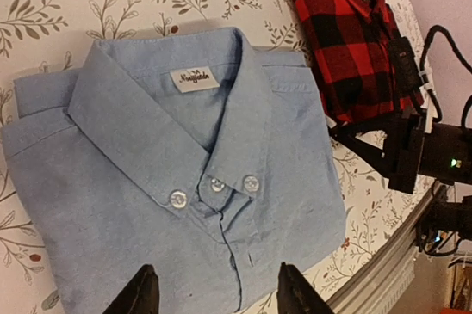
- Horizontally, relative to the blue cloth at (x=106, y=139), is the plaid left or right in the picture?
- right
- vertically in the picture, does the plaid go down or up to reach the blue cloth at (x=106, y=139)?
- down
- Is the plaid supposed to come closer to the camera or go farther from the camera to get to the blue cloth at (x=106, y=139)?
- closer
